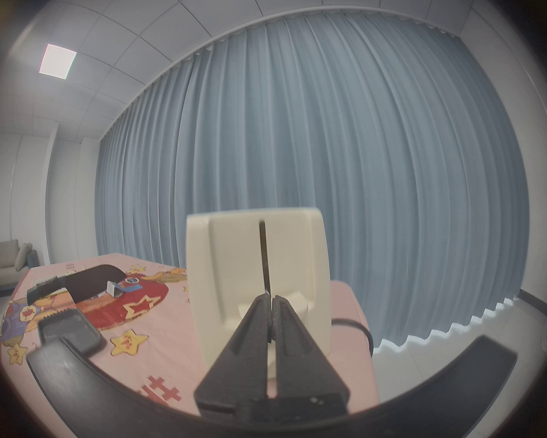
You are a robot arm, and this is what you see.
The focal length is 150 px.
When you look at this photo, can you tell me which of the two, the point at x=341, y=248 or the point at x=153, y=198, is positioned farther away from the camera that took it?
The point at x=153, y=198.
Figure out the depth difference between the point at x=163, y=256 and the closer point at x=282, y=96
Around 299 millimeters.
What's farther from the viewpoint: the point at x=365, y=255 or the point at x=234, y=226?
The point at x=365, y=255.
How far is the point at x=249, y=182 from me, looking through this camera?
Around 893 millimeters.
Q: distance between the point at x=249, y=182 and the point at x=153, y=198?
Around 1034 millimeters.
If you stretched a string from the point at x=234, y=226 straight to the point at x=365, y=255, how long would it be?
Around 860 millimeters.
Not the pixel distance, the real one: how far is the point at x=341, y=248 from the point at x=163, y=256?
Around 1406 millimeters.
